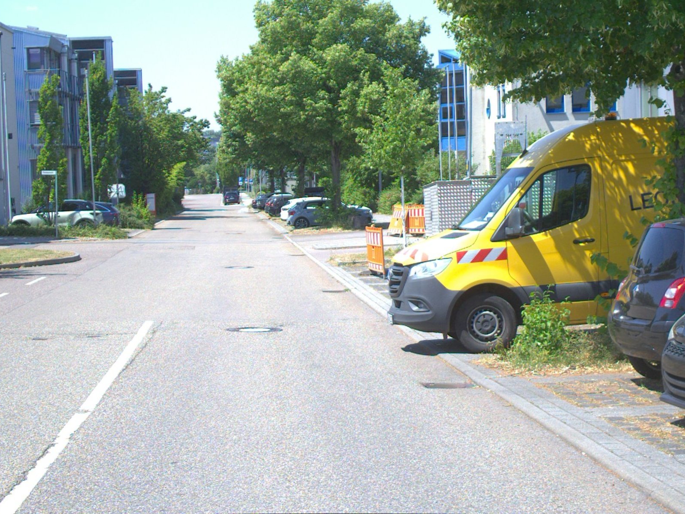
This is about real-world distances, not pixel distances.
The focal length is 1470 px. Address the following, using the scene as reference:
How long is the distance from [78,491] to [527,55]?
7091 mm

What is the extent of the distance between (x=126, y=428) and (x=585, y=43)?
5.87m

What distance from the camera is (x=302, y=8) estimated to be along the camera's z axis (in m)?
63.3

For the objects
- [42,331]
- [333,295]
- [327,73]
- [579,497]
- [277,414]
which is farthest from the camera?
[327,73]

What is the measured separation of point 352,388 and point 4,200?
5306cm

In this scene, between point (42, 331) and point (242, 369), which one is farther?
point (42, 331)

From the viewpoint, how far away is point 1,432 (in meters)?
11.4

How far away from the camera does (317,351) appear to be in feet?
58.1

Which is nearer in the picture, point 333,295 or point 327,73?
point 333,295

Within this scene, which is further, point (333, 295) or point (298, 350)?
point (333, 295)

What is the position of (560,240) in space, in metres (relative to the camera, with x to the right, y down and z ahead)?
(2.45, -0.19, 16.54)

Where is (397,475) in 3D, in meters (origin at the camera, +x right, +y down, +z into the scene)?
(0.35, 1.37, 9.30)

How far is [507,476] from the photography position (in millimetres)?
9142

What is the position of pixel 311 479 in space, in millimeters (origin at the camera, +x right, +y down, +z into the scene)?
(-196, 1377, 9173)

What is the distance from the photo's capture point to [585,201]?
18.3m

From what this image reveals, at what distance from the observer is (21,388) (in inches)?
566

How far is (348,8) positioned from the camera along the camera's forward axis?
62.9 meters

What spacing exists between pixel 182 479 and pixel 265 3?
57.7 meters

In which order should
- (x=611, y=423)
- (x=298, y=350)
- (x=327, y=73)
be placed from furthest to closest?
1. (x=327, y=73)
2. (x=298, y=350)
3. (x=611, y=423)

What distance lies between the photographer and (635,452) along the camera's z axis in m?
9.72

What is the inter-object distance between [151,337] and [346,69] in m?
43.5

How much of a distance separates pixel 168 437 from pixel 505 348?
18.0ft

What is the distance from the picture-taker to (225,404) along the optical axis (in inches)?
505
